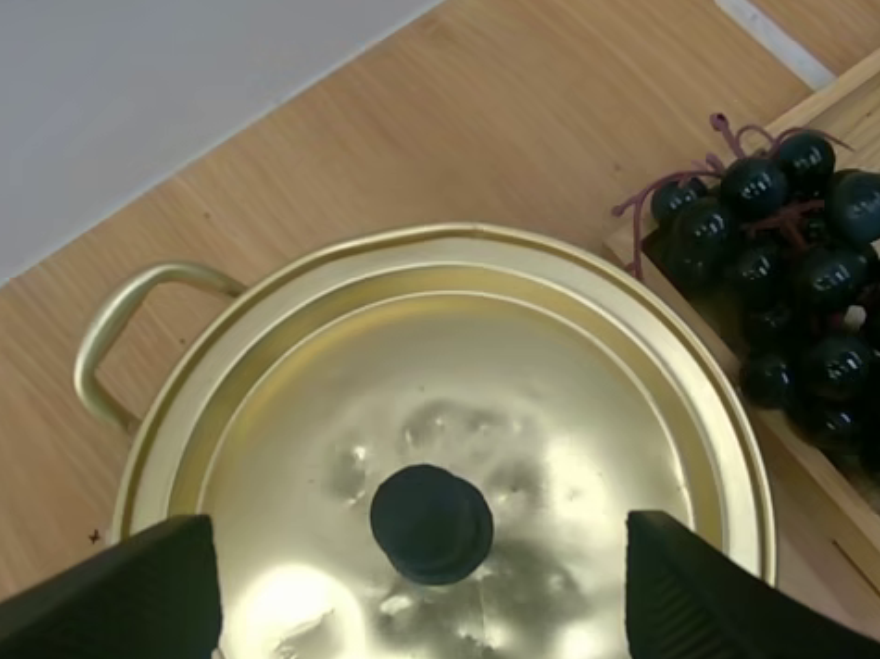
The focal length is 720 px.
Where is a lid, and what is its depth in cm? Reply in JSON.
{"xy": [504, 402], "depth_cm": 19.4}
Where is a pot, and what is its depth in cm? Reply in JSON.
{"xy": [125, 323], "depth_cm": 19.4}
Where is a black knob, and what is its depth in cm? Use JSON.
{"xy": [432, 524], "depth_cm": 16.0}
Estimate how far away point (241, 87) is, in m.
0.295
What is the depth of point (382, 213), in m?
0.297
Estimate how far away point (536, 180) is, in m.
0.297
